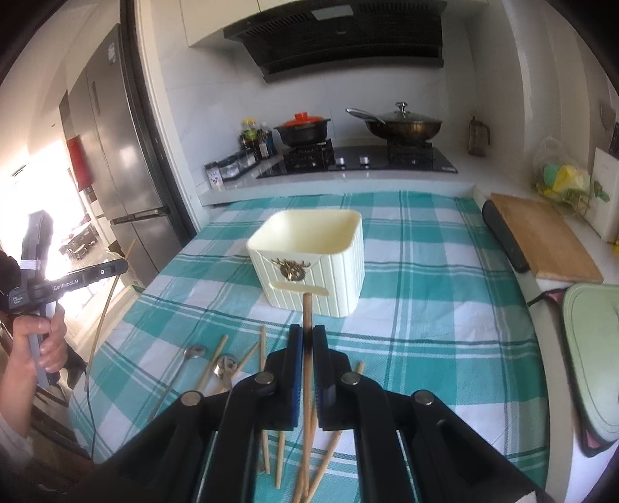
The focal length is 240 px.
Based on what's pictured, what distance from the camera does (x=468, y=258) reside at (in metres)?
0.402

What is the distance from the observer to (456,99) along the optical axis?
758 millimetres

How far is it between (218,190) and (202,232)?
0.242m

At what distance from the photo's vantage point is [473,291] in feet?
1.112

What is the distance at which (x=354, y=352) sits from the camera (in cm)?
31.6

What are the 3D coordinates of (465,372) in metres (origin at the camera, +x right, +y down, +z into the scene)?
(0.214, 0.140, 0.243)

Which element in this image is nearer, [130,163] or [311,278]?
[311,278]

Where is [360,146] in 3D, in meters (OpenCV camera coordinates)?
(0.274, -0.611, 1.062)

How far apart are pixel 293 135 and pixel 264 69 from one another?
471 mm

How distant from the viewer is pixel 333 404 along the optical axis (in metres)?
0.069

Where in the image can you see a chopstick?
(308,310)

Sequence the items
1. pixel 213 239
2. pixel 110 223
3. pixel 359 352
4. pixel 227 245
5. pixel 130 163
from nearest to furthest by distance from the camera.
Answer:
pixel 359 352 → pixel 227 245 → pixel 213 239 → pixel 130 163 → pixel 110 223

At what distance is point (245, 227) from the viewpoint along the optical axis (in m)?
0.695

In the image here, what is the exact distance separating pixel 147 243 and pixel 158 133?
2.389 feet

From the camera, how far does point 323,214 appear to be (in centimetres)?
40.1

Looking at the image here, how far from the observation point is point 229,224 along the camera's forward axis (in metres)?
0.738

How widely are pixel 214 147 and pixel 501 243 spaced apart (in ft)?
3.735

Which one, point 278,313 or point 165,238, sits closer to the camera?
point 278,313
